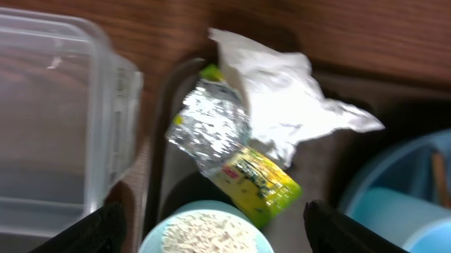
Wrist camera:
Which is nearer the gripper: the silver wrapper, or the light blue cup seen at [153, 239]? -> the silver wrapper
80mm forward along the gripper axis — would that still leave it short of the white tissue? -> yes
How far across, left or right, is the white tissue from the jaws? -> 71mm right
